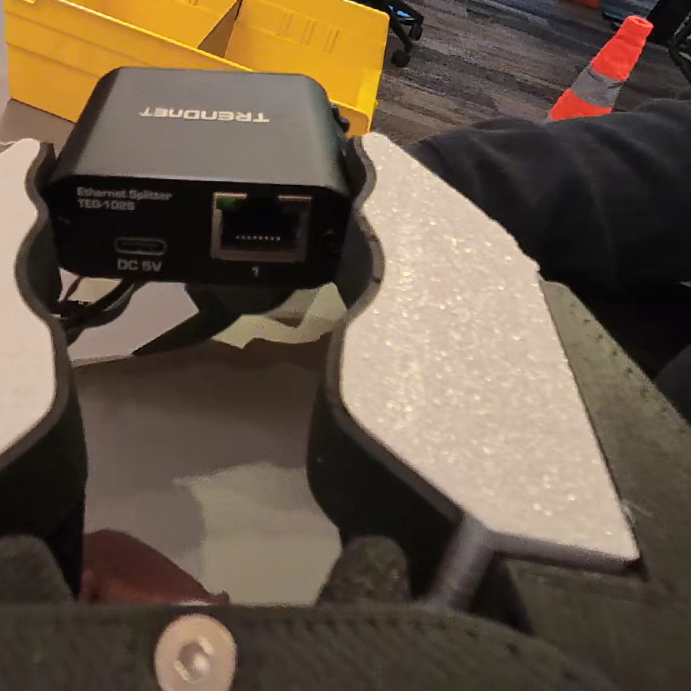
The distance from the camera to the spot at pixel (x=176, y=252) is 11.0 cm.
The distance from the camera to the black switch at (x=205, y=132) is 11.3 cm.
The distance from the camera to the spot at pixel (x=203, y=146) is 11.0 cm.
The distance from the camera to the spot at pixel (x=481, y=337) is 8.8 cm.
